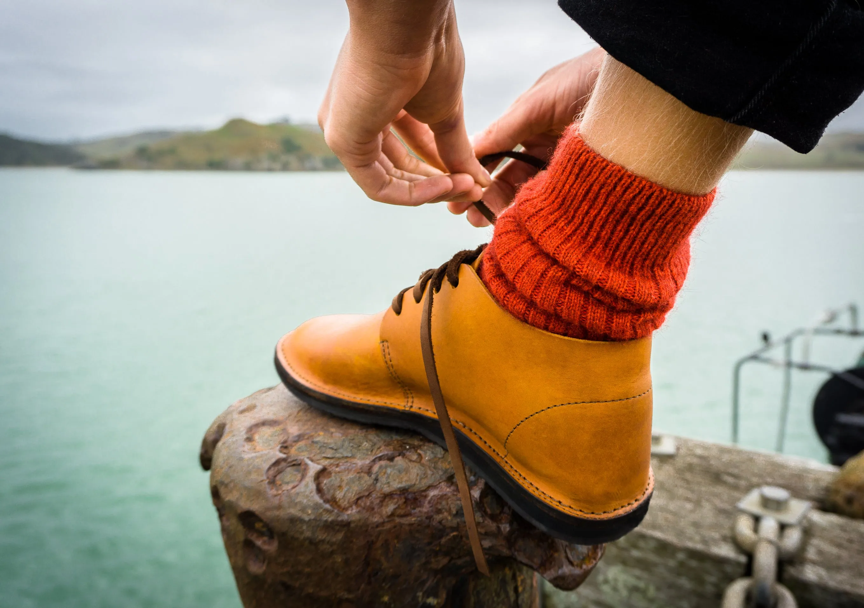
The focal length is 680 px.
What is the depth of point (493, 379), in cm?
50.0
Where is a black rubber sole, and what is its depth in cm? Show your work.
Position in the image: (479, 465)
Edge pixels: (277, 369), (619, 537)
Size in the image = √((619 − 277)² + (537 − 369)²) = 381 px
Real size ≈ 29.0 cm
Distance = focal length × real size / size in the image = 680 × 29.0 / 381 = 51.8 cm
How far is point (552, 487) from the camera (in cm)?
49.7
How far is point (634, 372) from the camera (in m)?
0.481
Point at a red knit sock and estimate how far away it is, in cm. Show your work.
Position in the image: (591, 248)
Edge pixels: (480, 270), (703, 215)
Size in the image = √((703 − 480)² + (270 − 215)²) = 230 px
Real size ≈ 15.2 cm
Distance = focal length × real size / size in the image = 680 × 15.2 / 230 = 44.9 cm
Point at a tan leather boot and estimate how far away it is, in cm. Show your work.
Position in the image: (493, 397)
Edge pixels: (312, 320), (649, 467)
Size in the image = √((649 − 312)² + (467 − 320)²) = 368 px
Real size ≈ 27.3 cm
Distance = focal length × real size / size in the image = 680 × 27.3 / 368 = 50.4 cm
